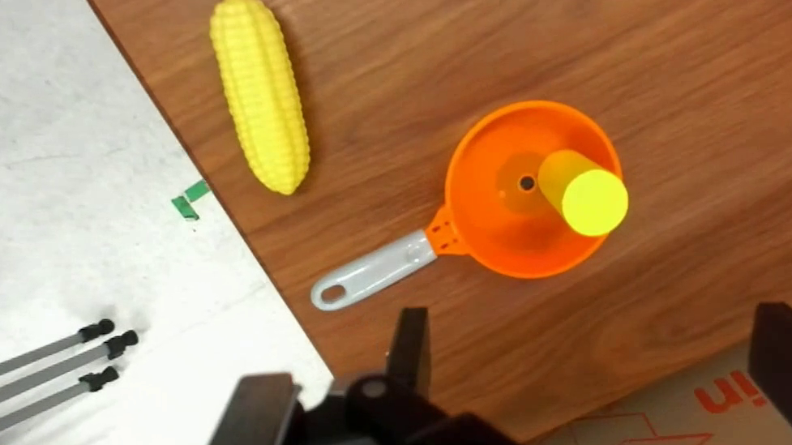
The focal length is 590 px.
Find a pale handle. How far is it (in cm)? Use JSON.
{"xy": [366, 275], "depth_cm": 29.6}
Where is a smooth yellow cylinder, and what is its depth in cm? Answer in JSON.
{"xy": [581, 188], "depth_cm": 25.6}
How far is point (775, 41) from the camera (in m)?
0.31
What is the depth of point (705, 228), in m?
0.34
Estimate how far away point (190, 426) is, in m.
1.13
